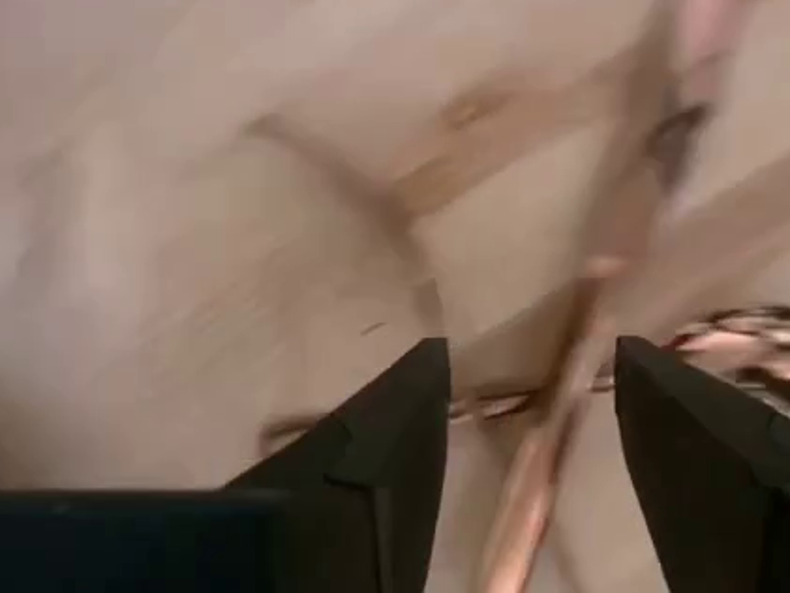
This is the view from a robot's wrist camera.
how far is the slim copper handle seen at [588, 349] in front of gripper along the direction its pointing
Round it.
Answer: Roughly 5 cm.
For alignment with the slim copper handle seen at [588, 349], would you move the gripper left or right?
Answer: Right.
